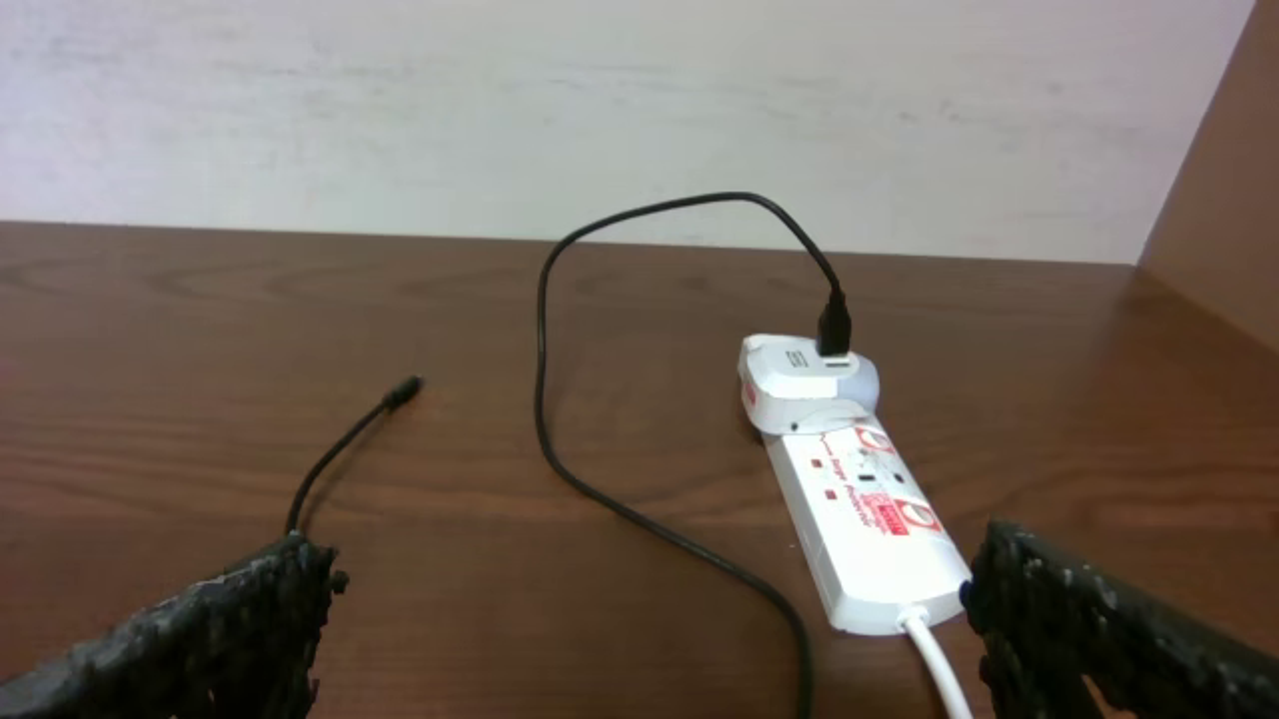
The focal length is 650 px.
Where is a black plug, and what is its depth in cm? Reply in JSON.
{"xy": [836, 322], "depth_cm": 34.1}
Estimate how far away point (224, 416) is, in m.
0.371
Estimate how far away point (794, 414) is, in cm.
33.7
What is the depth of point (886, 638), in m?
0.269
